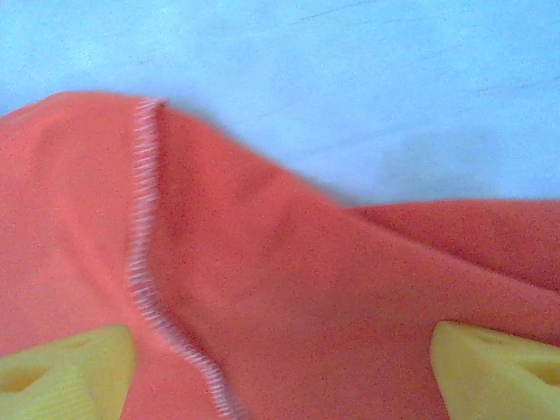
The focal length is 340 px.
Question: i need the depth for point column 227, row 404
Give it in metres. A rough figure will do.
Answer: around 0.13 m

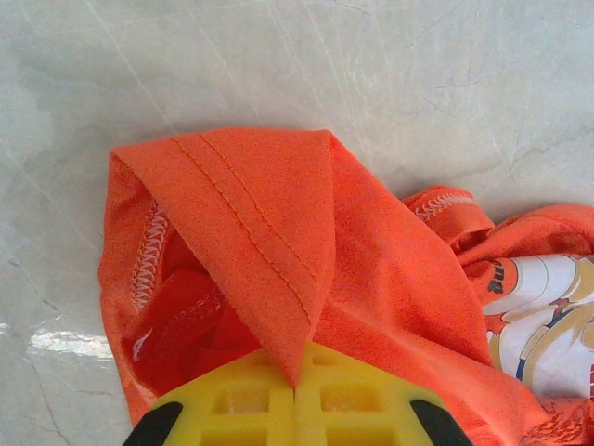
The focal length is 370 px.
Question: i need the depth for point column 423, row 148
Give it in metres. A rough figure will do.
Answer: around 0.15 m

